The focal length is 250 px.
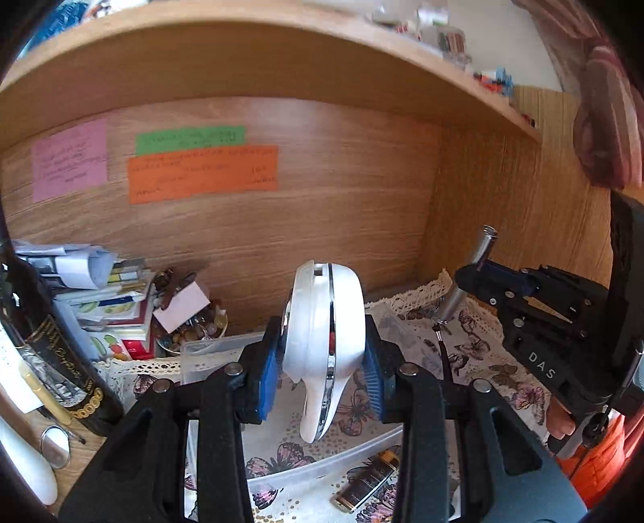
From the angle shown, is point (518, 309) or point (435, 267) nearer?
point (518, 309)

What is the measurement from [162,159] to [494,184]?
0.49 meters

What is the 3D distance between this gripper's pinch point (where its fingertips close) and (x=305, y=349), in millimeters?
37

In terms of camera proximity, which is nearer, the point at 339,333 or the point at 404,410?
the point at 404,410

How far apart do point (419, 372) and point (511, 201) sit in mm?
376

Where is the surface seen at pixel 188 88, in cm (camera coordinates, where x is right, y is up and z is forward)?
(-13.1, 16.8, 17.2)

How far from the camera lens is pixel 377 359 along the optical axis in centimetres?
8.4

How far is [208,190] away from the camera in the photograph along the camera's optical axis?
0.29m

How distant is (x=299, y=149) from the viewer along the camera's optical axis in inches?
12.44

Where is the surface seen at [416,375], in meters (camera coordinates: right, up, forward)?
(0.031, -0.038, 0.072)

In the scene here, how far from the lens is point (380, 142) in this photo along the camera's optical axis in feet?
1.19

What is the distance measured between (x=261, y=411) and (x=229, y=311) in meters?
0.34

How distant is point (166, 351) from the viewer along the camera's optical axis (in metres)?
0.25

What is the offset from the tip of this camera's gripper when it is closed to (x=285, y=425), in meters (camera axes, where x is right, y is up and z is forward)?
(-0.039, -0.144, 0.091)

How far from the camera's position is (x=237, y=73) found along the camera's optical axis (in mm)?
152

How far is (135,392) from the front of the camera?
0.20m

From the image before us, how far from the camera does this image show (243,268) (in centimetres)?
35.9

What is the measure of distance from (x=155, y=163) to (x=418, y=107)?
33.7cm

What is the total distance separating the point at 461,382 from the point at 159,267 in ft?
1.50

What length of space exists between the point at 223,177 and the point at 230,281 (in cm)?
15.5

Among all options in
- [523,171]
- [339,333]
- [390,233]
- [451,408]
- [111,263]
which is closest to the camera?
[451,408]

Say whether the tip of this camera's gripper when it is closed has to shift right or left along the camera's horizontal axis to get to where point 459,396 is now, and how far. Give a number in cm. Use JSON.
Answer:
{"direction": "right", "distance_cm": 4.6}

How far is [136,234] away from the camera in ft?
0.86

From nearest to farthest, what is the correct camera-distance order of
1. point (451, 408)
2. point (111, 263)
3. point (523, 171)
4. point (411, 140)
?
point (451, 408)
point (111, 263)
point (523, 171)
point (411, 140)

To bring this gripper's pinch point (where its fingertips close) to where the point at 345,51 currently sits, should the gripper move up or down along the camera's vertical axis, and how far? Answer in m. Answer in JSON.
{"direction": "up", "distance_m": 0.159}

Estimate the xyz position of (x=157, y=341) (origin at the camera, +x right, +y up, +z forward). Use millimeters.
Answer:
(-210, -105, 252)
